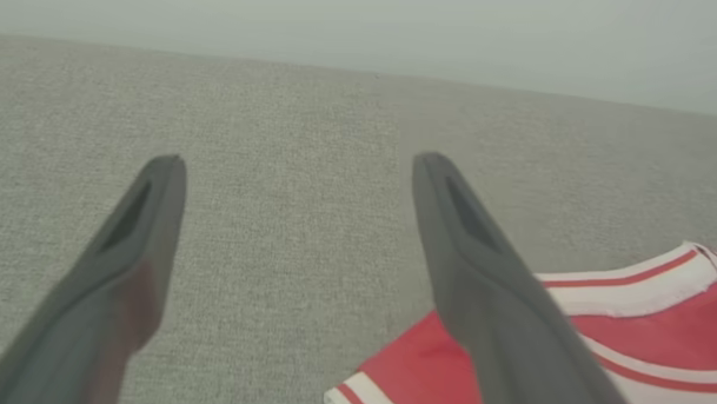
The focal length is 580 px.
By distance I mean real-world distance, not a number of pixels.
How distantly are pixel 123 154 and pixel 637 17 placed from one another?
0.560 metres

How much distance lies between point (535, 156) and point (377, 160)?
11.0 cm

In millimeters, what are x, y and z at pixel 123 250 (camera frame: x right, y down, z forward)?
(-33, 7, 80)

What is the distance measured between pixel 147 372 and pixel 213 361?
0.082ft

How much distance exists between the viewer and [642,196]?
0.369m

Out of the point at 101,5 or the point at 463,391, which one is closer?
the point at 463,391

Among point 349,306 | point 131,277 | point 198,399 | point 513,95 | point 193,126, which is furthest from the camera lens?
point 513,95

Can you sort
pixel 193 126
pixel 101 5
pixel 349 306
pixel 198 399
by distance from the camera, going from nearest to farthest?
pixel 198 399 → pixel 349 306 → pixel 193 126 → pixel 101 5

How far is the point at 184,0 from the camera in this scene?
1.875ft

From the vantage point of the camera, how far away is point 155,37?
0.595 meters

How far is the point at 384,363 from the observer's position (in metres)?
0.237

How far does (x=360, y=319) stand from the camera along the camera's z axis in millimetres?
258

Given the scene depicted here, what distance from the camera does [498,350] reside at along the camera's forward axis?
7.4 cm

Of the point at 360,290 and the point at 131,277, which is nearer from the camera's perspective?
the point at 131,277

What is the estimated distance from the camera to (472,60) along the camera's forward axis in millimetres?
642

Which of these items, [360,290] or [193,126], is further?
[193,126]

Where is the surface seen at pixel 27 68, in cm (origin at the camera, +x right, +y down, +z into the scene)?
(-23.6, -9.4, 38.8)

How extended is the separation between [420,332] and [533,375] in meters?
0.182

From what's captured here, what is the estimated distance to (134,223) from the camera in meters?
0.085

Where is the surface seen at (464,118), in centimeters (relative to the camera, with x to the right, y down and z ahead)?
(7.5, -6.0, 41.5)

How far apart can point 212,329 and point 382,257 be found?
0.293 ft

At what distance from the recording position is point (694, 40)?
647 millimetres

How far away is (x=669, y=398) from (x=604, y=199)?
0.140m
